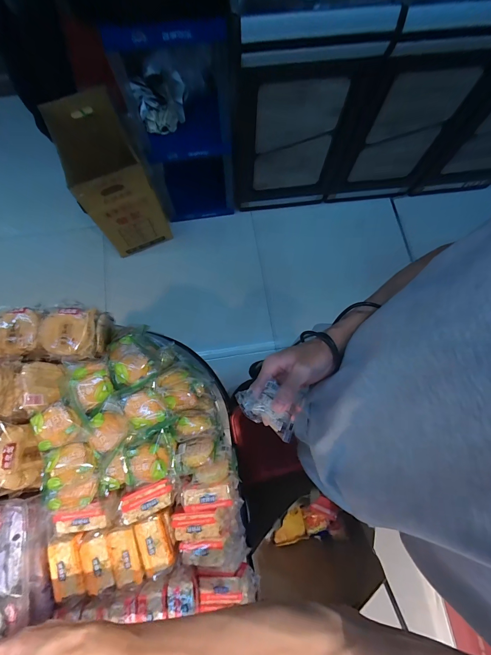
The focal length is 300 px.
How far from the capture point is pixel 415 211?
5.257 feet

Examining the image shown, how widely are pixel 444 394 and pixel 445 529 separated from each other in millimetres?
98

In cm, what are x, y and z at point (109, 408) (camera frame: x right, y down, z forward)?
(-19.8, 11.8, 43.3)

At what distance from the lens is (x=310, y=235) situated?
66.85 inches

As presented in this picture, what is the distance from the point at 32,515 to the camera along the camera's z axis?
395mm

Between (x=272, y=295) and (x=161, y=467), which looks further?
(x=272, y=295)

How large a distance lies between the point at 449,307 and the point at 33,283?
2482 millimetres

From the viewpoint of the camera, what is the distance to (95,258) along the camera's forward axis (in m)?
2.092

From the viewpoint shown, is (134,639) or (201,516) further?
(201,516)

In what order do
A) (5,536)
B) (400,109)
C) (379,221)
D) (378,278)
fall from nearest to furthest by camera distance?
1. (5,536)
2. (400,109)
3. (379,221)
4. (378,278)

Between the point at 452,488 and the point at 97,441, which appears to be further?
the point at 97,441

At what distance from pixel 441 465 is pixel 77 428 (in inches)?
16.32

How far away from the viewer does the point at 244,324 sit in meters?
2.011

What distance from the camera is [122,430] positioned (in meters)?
0.415

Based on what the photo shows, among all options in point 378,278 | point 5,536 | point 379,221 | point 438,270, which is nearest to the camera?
point 438,270

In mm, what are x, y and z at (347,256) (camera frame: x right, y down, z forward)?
(605, -421, 1761)

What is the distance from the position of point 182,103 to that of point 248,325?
48.64 inches

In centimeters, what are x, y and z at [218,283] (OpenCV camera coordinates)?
(-17.0, -27.5, 184.2)

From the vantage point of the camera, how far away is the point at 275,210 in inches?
62.92

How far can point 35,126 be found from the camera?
5.256ft

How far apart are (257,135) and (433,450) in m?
1.279

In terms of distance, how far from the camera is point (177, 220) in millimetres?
1612

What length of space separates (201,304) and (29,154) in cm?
124.9
